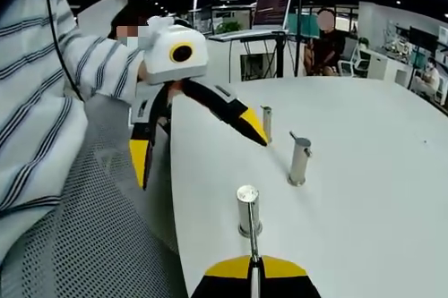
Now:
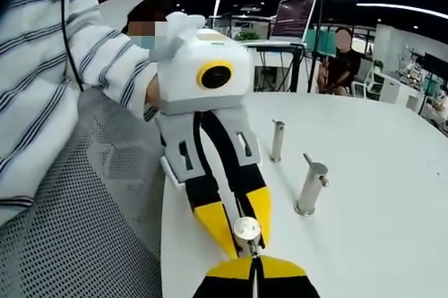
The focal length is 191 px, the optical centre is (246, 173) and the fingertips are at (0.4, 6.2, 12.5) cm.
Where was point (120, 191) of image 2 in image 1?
[131, 189]
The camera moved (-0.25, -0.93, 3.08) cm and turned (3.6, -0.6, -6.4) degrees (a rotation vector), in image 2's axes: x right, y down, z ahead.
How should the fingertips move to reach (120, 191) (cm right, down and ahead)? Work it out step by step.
In image 1: (131, 189)
Lens distortion: too large to triangulate
Estimated depth: about 20.3 cm
Right of the camera: about -16.0 cm
Down from the camera: about 2.2 cm
From the fingertips = (right, down, depth) - fingertips = (-16.0, 2.2, 20.3) - (0.4, 6.2, 12.5) = (-16.4, -4.0, 7.8) cm
Between the fingers? no
